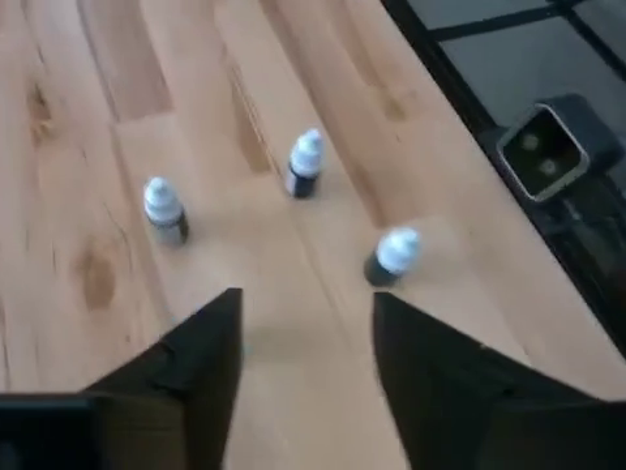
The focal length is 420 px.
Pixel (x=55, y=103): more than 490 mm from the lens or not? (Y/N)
N

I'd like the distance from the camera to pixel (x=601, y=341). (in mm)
About 239 mm

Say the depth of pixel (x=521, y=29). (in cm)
About 175.6 cm

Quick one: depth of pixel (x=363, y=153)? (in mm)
About 273 mm

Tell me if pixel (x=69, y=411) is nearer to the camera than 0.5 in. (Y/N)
N

